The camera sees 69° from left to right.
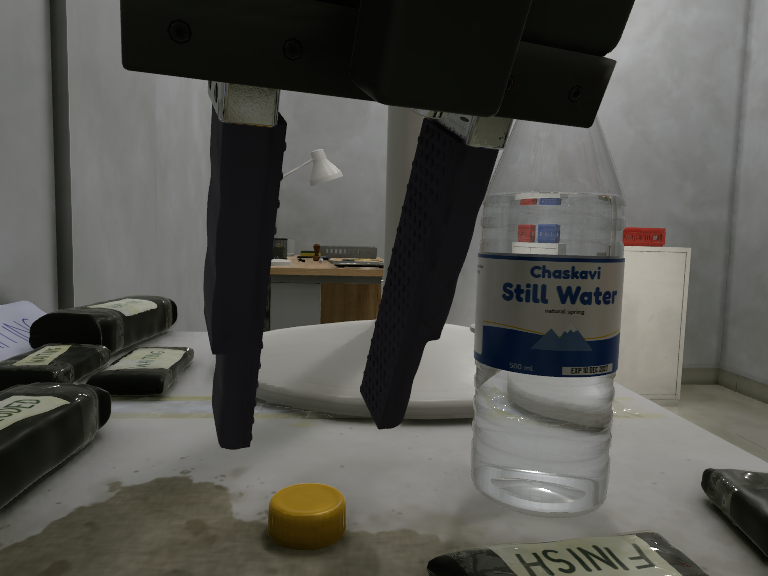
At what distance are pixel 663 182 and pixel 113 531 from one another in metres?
3.659

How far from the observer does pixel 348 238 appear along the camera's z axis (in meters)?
3.210

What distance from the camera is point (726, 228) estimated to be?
3.396 metres

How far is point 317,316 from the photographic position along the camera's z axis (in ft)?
6.642

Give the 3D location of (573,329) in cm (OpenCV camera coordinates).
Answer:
(7.8, 1.7, 22.9)

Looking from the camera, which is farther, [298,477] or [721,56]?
[721,56]

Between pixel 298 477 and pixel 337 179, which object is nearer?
pixel 298 477

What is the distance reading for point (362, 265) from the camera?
204.8 centimetres

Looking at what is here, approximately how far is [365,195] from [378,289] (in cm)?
68.3

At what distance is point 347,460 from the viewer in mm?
297

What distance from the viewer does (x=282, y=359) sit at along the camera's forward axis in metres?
0.436

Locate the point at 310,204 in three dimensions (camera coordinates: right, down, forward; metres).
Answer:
(-0.418, -0.475, 3.174)

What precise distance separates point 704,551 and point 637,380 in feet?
9.893

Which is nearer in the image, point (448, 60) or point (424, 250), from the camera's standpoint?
point (448, 60)

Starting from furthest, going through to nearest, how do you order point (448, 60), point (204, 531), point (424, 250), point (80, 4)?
point (80, 4), point (204, 531), point (424, 250), point (448, 60)

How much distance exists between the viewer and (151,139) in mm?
1017

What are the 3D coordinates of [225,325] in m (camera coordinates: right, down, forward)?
(-0.049, 0.012, 0.171)

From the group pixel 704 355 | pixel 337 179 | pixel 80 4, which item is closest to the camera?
pixel 80 4

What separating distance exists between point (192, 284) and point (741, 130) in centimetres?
336.4

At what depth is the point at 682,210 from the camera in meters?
3.362

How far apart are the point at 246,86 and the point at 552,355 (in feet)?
0.525

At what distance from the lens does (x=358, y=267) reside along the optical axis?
82.29 inches

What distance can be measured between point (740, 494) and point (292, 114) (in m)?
3.144
